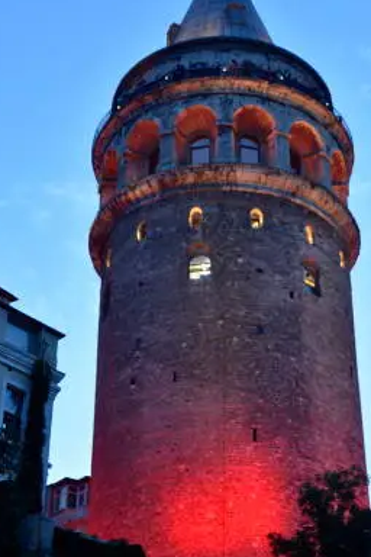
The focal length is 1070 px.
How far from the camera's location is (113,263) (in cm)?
3957

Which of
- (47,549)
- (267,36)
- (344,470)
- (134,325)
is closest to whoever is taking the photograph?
(47,549)

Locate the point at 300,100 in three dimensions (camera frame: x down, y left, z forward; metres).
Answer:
(-6.80, -4.41, 40.88)

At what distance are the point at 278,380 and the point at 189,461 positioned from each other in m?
4.04

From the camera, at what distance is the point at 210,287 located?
36368 millimetres

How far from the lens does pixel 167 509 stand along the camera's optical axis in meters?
33.0

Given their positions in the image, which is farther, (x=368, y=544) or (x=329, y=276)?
(x=329, y=276)

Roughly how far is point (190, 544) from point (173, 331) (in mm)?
7258

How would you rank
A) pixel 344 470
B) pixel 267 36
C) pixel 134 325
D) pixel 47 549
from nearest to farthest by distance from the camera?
pixel 47 549, pixel 344 470, pixel 134 325, pixel 267 36

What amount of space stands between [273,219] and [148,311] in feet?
18.3

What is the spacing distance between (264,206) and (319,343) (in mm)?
5336

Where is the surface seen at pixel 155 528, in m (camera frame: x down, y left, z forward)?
(7.67, 0.91, 32.88)

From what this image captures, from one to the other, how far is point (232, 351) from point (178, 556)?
268 inches

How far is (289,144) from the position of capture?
4027 cm

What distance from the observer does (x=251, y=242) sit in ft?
123

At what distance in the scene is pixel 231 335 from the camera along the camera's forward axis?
35.3 metres

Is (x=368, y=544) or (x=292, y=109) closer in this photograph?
(x=368, y=544)

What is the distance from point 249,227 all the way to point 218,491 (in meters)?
9.81

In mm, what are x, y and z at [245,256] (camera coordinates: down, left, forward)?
(-778, -2082, 37012)

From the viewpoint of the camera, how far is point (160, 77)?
1628 inches

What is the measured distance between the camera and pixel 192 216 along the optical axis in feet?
125

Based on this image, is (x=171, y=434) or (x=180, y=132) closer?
(x=171, y=434)

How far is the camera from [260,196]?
38370 mm
